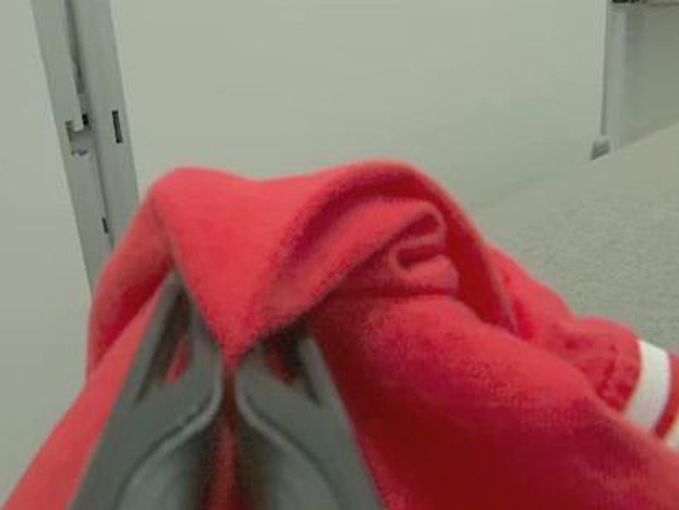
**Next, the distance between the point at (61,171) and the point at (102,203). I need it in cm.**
Roughly 6.2 cm.

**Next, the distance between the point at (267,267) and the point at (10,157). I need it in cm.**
Roughly 72.0 cm.

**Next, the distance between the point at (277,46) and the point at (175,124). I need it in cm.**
Roughly 16.5 cm.

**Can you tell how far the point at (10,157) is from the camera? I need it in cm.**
Roughly 73.9 cm.

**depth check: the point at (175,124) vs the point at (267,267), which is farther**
The point at (175,124).

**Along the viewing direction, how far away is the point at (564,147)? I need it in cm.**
Roughly 142.4 cm.

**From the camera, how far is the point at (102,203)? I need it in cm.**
Roughly 82.6 cm.

